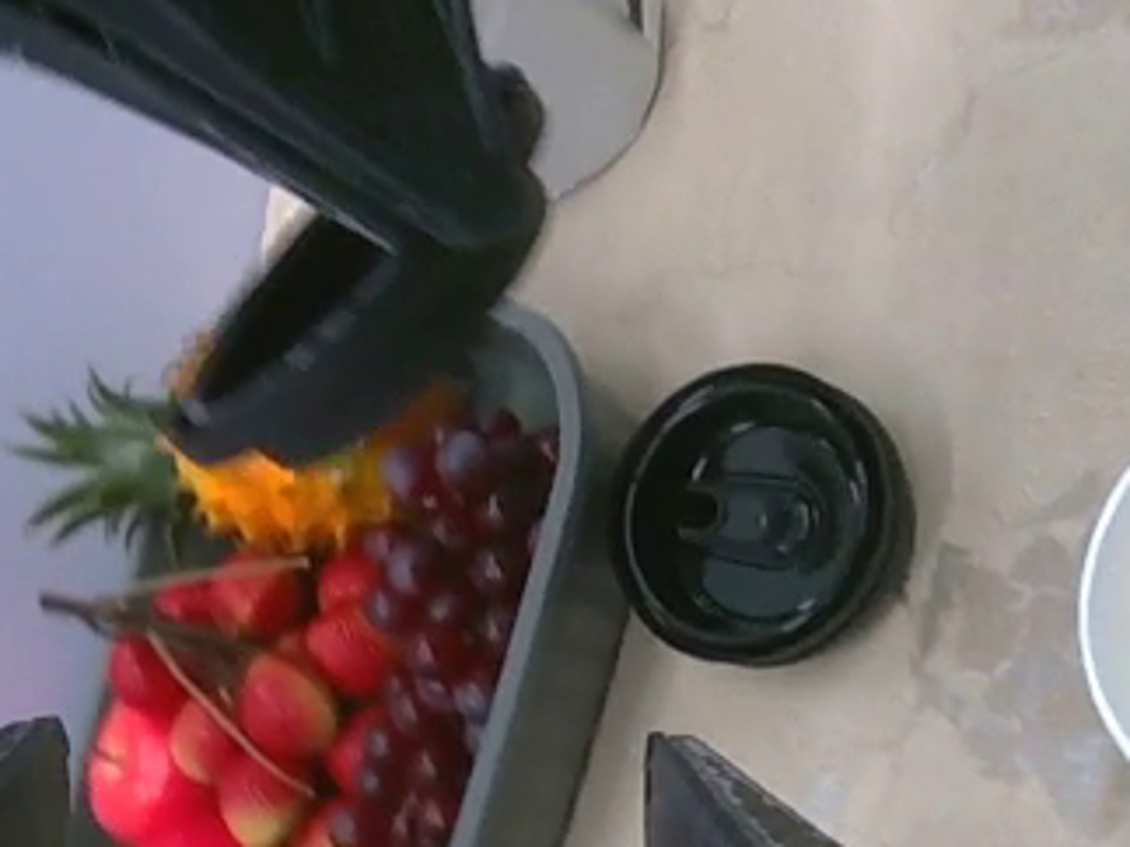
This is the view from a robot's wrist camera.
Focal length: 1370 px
The distance from the camera to the grey fruit tray is 17.4 in.
The width of the round black plastic lid at x=760, y=488 is 3.5 in.
The distance between the camera and the round black plastic lid at x=760, y=488 comes out to 16.3 in.
The distance of the grey fruit tray at x=519, y=803 from the round black plastic lid at x=760, y=488 is about 5.0 in.
